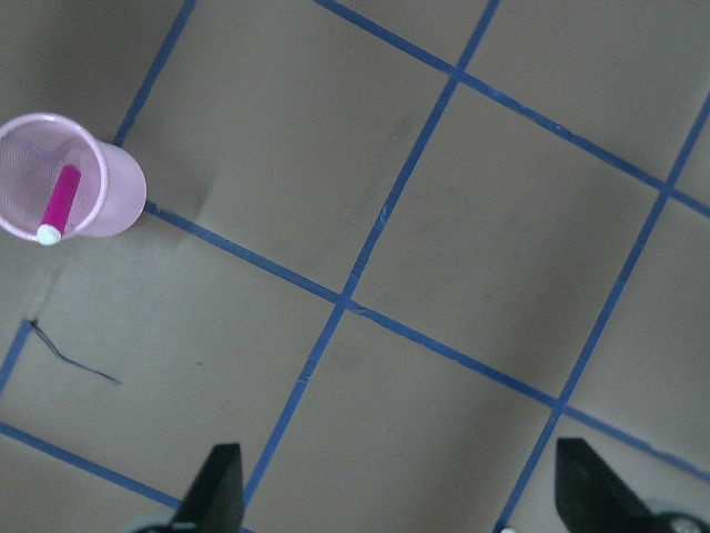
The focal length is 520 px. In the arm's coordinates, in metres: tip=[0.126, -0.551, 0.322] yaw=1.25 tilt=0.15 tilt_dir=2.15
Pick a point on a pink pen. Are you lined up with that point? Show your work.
Pink pen: pixel (50, 232)
Where the gripper would land: (339, 331)
Offset right in the picture ~ -0.209 m
Offset up in the picture ~ 0.089 m
Picture right, in the arm's axes = (cos(yaw), sin(yaw)) = (cos(1.25), sin(1.25)) = (0.315, 0.949)
Picture up, in the arm's axes = (-sin(yaw), cos(yaw)) = (-0.949, 0.315)
Move = offset right * picture right + offset up * picture up = -0.209 * (0.315, 0.949) + 0.089 * (-0.949, 0.315) = (-0.150, -0.170) m
Goal = tip + move = (0.126, -0.551) + (-0.150, -0.170) = (-0.024, -0.721) m
Distance to move = sqrt((-0.150)**2 + (-0.170)**2) = 0.227 m
Lined up (within 0.02 m)? 0.227 >= 0.02, so no
